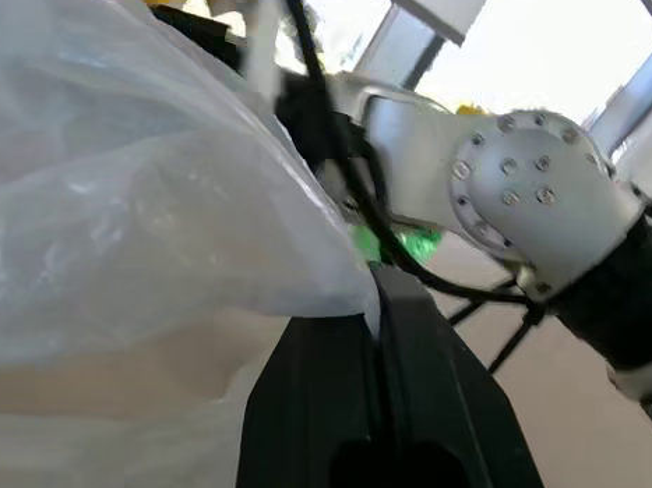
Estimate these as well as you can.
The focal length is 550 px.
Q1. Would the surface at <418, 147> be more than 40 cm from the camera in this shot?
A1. no

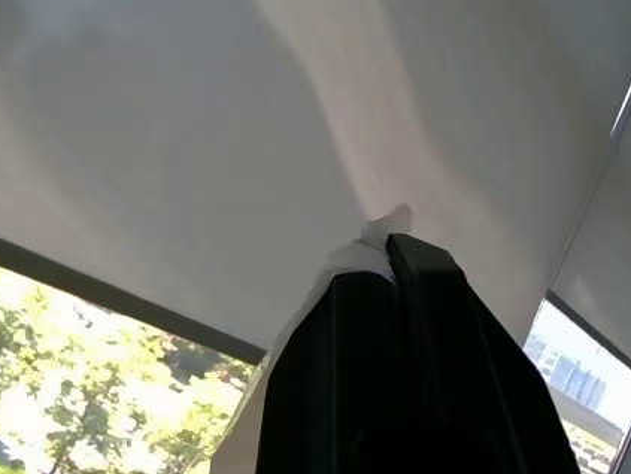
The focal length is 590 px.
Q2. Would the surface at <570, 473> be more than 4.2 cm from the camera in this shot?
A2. yes

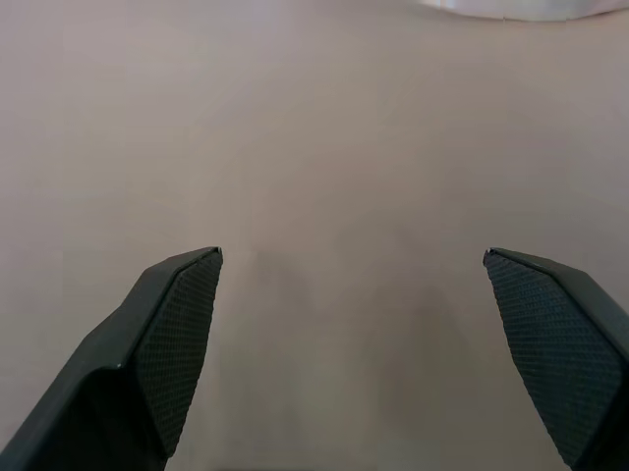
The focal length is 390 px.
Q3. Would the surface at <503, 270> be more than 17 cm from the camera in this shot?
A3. no

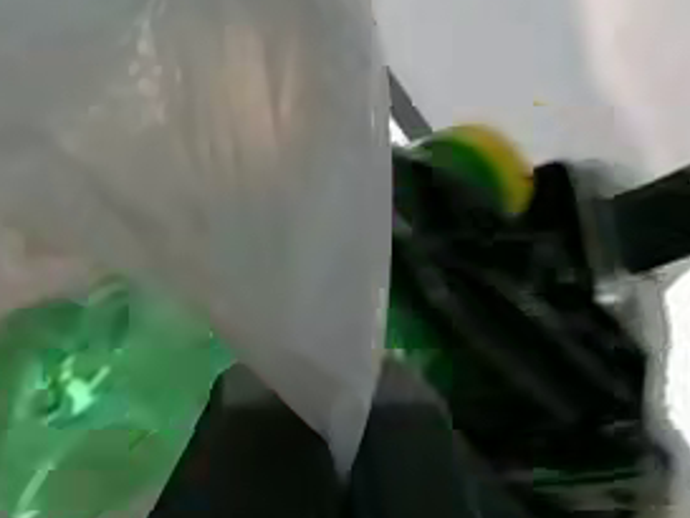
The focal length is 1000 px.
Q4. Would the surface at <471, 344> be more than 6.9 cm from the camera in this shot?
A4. yes

